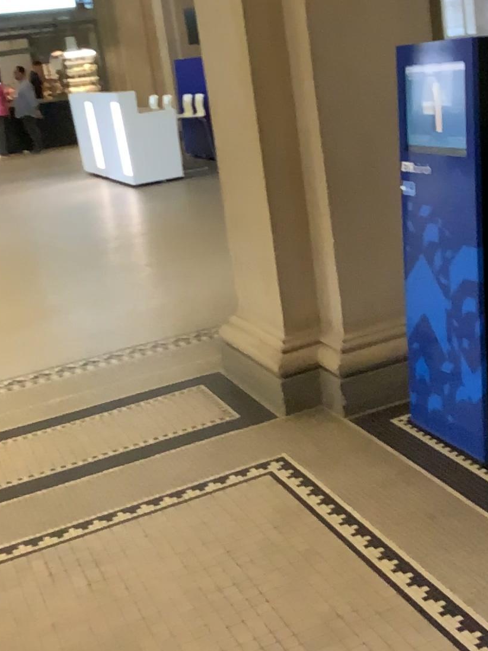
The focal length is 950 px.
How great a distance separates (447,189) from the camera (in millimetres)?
3083

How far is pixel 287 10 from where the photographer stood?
11.5 ft

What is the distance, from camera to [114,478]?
354cm

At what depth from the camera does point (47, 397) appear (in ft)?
14.6

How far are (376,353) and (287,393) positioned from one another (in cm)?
40

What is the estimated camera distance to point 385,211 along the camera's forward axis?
377 centimetres

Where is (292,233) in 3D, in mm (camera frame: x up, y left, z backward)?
(369, -192, -3810)

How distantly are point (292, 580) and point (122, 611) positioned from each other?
0.47 metres

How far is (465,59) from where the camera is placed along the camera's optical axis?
2.95 meters

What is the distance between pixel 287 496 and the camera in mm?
3198

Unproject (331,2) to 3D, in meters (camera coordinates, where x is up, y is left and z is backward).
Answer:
(1.22, -0.33, -3.50)

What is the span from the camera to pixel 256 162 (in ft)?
12.3

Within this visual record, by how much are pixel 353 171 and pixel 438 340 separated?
83 centimetres

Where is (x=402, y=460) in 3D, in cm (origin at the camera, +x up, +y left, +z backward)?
(-47, -55, -334)

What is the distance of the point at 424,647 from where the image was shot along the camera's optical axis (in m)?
2.34
